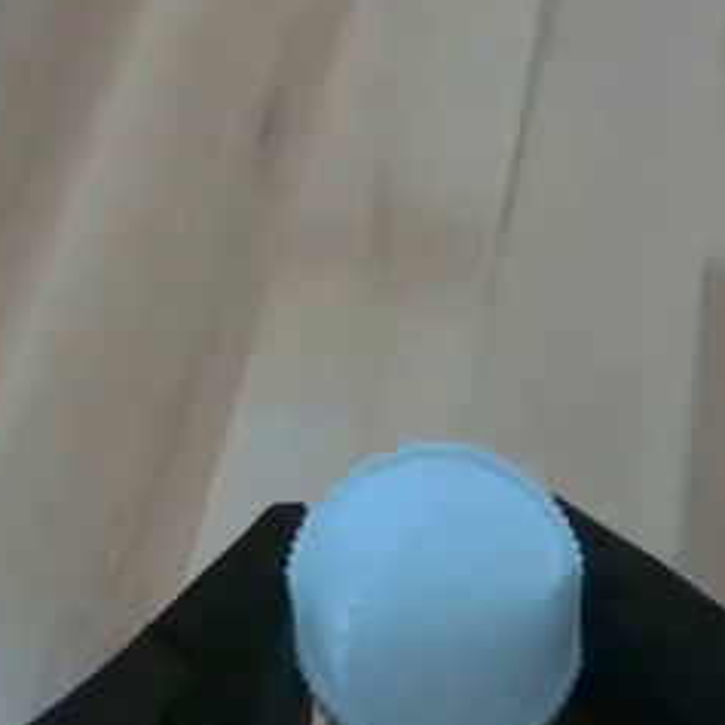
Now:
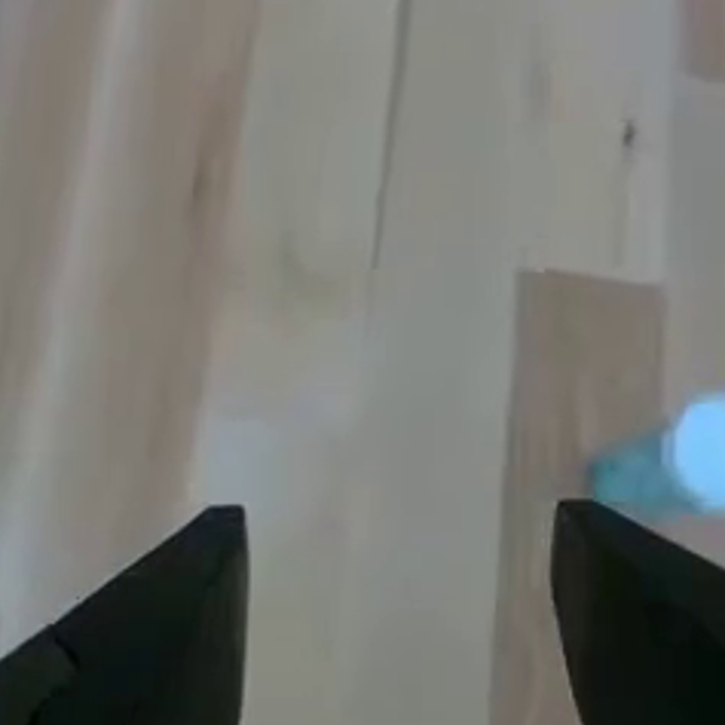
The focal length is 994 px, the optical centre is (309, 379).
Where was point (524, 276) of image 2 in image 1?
[714, 275]
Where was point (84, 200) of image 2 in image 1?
[117, 110]
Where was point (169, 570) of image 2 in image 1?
on the gripper
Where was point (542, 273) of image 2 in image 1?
out of view
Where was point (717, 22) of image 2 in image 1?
out of view
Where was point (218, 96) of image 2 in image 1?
[312, 9]
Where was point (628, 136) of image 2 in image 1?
out of view
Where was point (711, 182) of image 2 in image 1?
out of view
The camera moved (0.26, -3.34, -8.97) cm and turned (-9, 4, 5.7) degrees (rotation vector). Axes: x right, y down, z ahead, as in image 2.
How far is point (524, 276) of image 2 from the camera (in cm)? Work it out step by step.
Same point in image 1: (714, 275)
Lens distortion: small
With the camera's turn undone = (714, 275) rotated by (9, -4, -5.7) degrees = (627, 81)
Parallax in y = 81 - 276 = -195 px
Pixels from centre = 81 - 379 = -298 px
Depth = (focal length × move down - pixels from centre × move ahead) / parallax = (994 × (-3.34) - (-298) × (-8.97)) / (-195) = (-3319.96 - 2673.06) / (-195) = -5993.02 / (-195) = 30.7 cm
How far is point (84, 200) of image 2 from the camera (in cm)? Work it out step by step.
Same point in image 1: (117, 110)
Lens distortion: small
With the camera's turn undone = (117, 110) rotated by (9, -4, -5.7) degrees = (-5, -47)
Parallax in y = -47 - 200 = -247 px
Pixels from centre = -47 - 379 = -426 px
Depth = (focal length × move down - pixels from centre × move ahead) / parallax = (994 × (-3.34) - (-426) × (-8.97)) / (-247) = (-3319.96 - 3821.22) / (-247) = -7141.18 / (-247) = 28.9 cm
